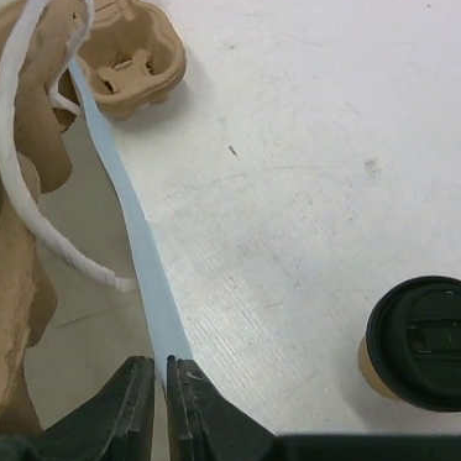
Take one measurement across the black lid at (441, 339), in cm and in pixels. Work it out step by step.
Actual size ≈ 8.5 cm
Opposite edges: (441, 277), (441, 410)
Size in the image = 410 - 277 = 133 px
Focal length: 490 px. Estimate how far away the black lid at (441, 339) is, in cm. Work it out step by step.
Depth = focal length × actual size / size in the image = 490 × 8.5 / 133 = 31.3 cm
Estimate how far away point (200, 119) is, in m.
0.487
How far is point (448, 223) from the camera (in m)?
0.425
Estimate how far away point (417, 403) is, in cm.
29.8
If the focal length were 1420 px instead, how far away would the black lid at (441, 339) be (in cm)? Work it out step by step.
Depth = focal length × actual size / size in the image = 1420 × 8.5 / 133 = 90.8 cm
